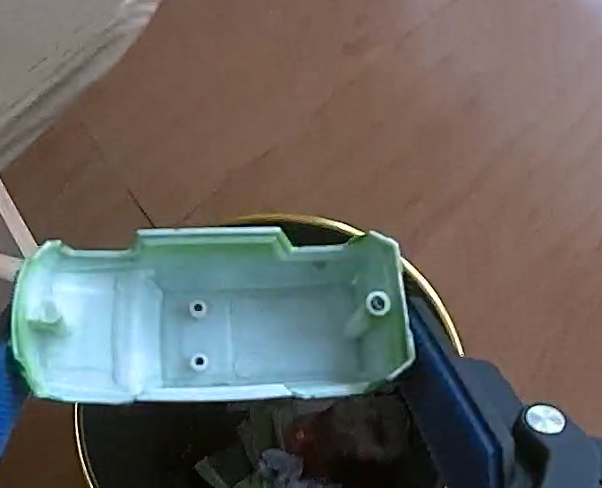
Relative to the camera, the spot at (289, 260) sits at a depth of 11.5 centimetres.
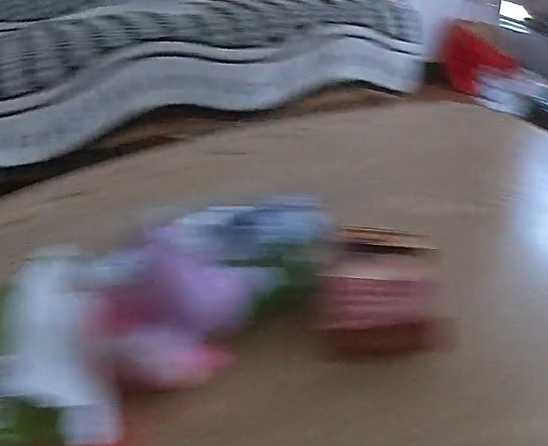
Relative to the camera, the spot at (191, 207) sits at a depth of 36.1 centimetres.
